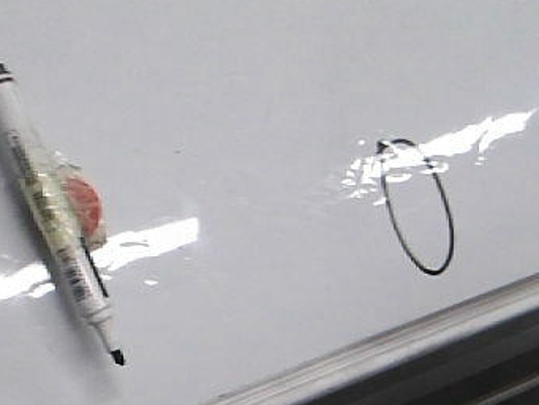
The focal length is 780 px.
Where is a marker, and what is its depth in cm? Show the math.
Pixel: (56, 217)
Edges: (37, 223), (73, 207)
Apparent size = sqrt((73 - 37)^2 + (223 - 207)^2) = 39 px
Physical size ≈ 1.6 cm
Depth = focal length * physical size / apparent size = 780 * 1.6 / 39 = 32.0 cm
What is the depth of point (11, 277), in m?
0.34
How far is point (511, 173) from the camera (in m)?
0.43
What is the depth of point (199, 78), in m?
0.38
